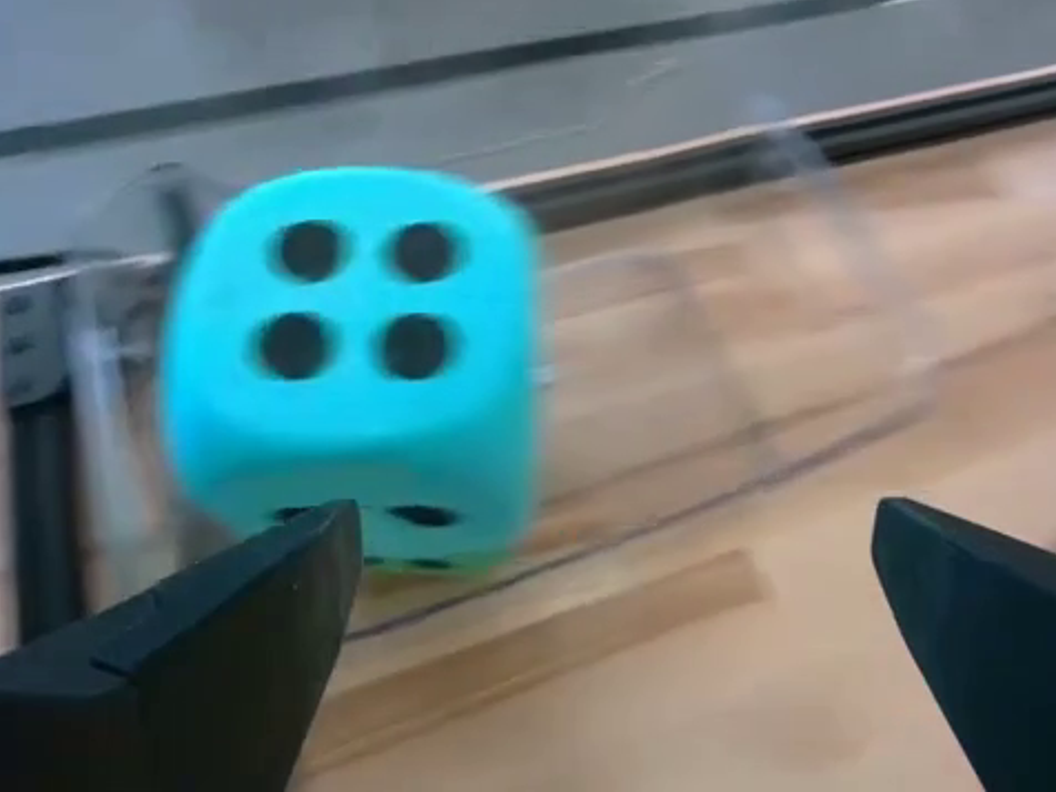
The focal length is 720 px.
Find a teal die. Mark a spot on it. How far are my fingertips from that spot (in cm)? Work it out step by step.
Where the fingertips would meet: pixel (623, 525), depth ≈ 11.0 cm
Teal die: pixel (351, 358), depth ≈ 16.2 cm
Ahead = object depth - fingertip depth = 16.2 - 11.0 = 5.2 cm
Right of the fingertips ≈ -5.6 cm
Down from the fingertips ≈ -2.8 cm
Distance = √(ahead² + right² + down²) = √(5.2² + (-5.6)² + (-2.8)²) = 8.1 cm
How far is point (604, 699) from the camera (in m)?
0.279
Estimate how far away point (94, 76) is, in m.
1.505
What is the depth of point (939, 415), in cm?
34.9
